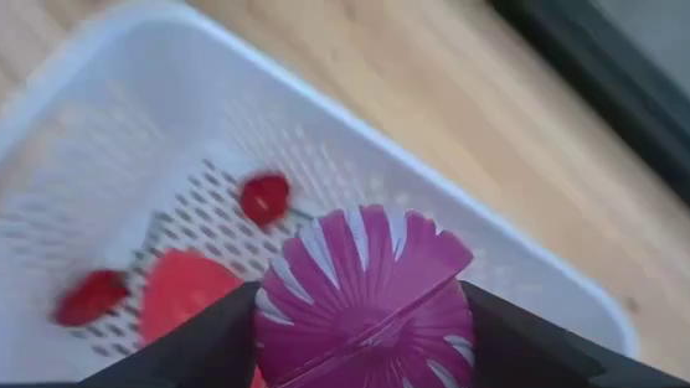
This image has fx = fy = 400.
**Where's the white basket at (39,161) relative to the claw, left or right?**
Easy: left.

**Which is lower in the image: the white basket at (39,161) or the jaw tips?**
In the image, the jaw tips appear lower than the white basket at (39,161).

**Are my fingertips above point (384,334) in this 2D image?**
Yes.

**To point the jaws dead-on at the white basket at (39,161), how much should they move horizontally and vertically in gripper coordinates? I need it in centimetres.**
It's 10.1cm left and 3.0cm up in the gripper's frame.

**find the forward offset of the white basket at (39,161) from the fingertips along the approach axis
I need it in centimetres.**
About 3.1cm.

